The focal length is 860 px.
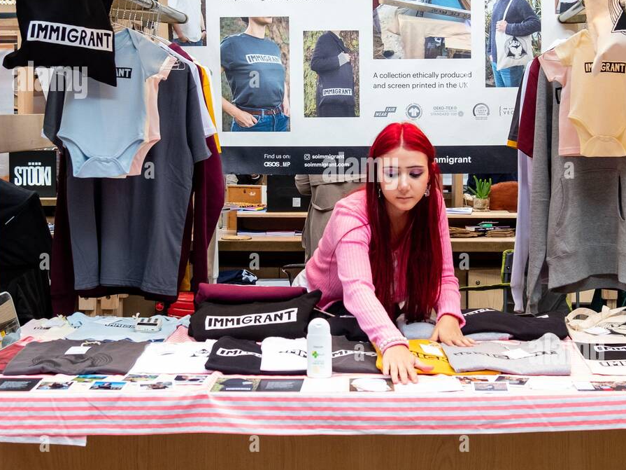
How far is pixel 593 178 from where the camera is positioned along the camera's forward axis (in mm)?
3335

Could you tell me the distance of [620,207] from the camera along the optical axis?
3337 millimetres

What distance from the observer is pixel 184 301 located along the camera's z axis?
393 cm

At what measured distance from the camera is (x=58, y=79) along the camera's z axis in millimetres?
3279

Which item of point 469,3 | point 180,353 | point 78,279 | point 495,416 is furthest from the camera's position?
point 469,3

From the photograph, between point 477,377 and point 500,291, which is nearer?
point 477,377

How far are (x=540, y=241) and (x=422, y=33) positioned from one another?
4.46ft

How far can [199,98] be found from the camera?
3.51 meters

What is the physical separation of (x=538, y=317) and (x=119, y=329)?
1507mm

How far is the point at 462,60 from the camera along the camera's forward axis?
424 centimetres

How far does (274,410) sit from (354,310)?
1.44 ft

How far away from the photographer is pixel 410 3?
420 cm

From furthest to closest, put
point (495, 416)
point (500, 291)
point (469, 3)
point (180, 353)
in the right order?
point (500, 291) → point (469, 3) → point (180, 353) → point (495, 416)

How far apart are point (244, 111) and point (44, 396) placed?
2.20m

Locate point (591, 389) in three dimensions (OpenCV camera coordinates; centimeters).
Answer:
(80, 44, 245)

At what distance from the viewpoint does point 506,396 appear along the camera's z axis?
240cm

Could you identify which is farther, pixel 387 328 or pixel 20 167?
pixel 20 167

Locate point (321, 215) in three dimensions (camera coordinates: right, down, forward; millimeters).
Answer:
(46, -107, 4680)

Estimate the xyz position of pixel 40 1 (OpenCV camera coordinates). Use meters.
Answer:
(-0.91, -0.78, 2.91)

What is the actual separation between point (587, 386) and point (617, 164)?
1168 mm

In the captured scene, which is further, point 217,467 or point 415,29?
point 415,29

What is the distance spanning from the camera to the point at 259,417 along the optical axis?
243cm

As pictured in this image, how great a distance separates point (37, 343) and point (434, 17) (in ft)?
8.06
